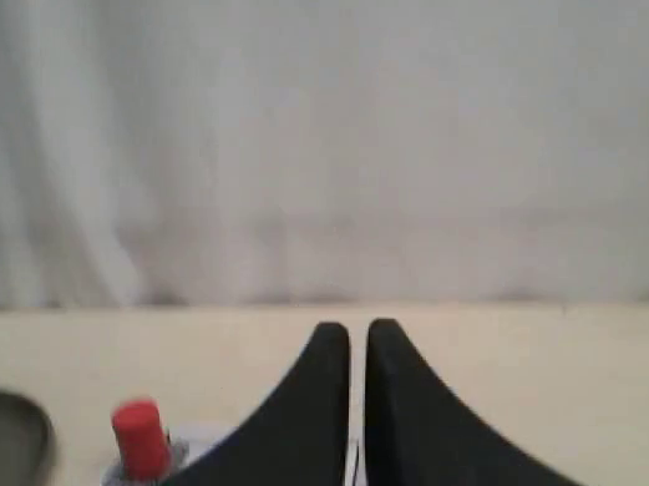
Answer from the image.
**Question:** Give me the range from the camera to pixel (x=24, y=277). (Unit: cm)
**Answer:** Roughly 74.8 centimetres from the viewpoint.

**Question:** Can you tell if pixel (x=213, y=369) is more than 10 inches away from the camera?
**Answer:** yes

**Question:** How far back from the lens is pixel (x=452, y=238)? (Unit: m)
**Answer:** Around 0.661 metres.

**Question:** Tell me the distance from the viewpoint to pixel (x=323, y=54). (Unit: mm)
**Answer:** Around 579 millimetres.

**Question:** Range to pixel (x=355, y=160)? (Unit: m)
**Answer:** It's roughly 0.629 metres from the lens.

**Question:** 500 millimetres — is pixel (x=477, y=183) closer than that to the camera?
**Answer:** no

